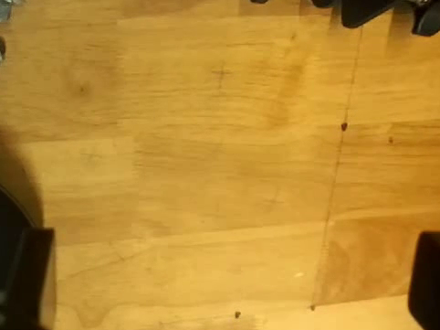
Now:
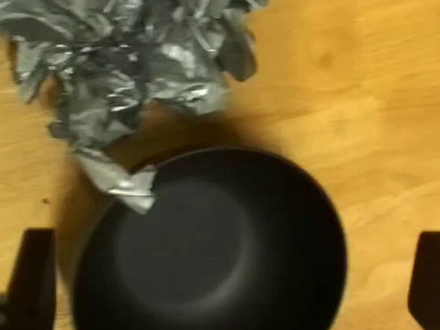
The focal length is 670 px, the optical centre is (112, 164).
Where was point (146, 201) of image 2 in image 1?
out of view
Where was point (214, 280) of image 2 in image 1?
out of view
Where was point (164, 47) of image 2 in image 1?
out of view
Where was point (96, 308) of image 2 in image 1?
out of view
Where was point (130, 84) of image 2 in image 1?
out of view
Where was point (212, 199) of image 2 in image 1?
out of view
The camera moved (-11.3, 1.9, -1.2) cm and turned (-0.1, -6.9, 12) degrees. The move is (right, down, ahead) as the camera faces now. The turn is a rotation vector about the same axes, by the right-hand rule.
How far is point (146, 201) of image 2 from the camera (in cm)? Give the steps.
In image 1: out of view, so can't triangulate
Depth ≈ 34.9 cm
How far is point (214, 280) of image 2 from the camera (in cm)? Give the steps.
In image 1: out of view, so can't triangulate
Depth ≈ 45.9 cm
